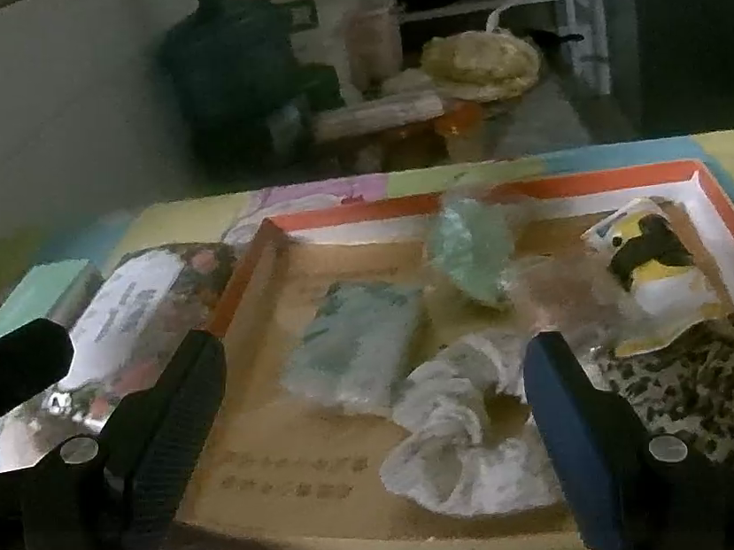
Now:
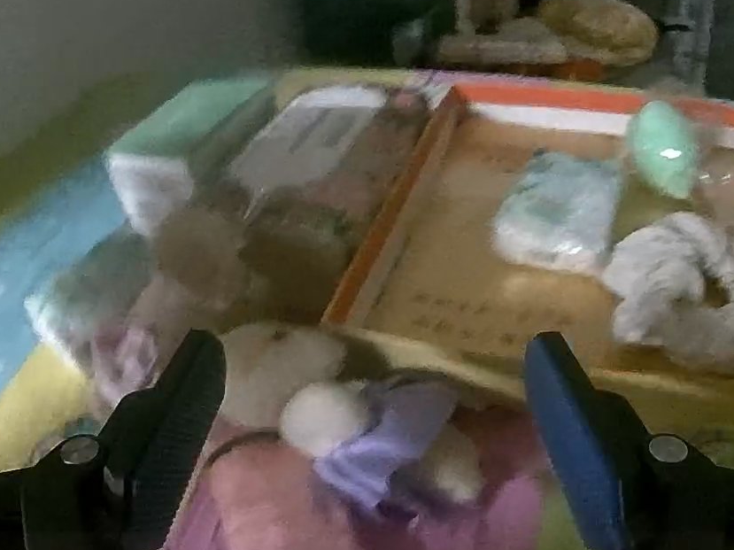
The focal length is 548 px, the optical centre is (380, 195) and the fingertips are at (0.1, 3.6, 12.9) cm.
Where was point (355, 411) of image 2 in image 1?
out of view
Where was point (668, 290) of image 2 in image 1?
[438, 439]
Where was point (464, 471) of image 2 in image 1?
out of view
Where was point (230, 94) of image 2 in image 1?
[60, 276]
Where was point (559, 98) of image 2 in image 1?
[372, 210]
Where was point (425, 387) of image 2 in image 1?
out of view
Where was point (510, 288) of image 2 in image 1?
[309, 436]
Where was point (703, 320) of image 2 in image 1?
[476, 466]
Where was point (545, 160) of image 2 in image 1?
[336, 299]
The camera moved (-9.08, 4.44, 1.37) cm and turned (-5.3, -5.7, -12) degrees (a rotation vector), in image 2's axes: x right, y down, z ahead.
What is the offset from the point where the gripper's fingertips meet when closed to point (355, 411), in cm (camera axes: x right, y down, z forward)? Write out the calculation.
Match in image 1: out of view, so can't triangulate
Estimated depth ≈ 15.3 cm
Right of the camera ≈ -0.7 cm
Down from the camera ≈ 6.4 cm
From the fingertips = (right, down, depth) - fingertips = (-0.7, 6.4, 15.3) - (0.1, 3.6, 12.9) = (-0.8, 2.8, 2.4) cm
Would closing now pinch that exact spot? no
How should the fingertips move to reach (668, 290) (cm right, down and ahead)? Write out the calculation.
Match in image 1: (438, 439)
Lens distortion: too large to triangulate
Estimated depth ≈ 18.9 cm
Right of the camera ≈ 11.2 cm
Down from the camera ≈ 3.7 cm
From the fingertips = (right, down, depth) - fingertips = (11.2, 3.7, 18.9) - (0.1, 3.6, 12.9) = (11.1, 0.1, 6.0) cm
Would closing now pinch that exact spot? no
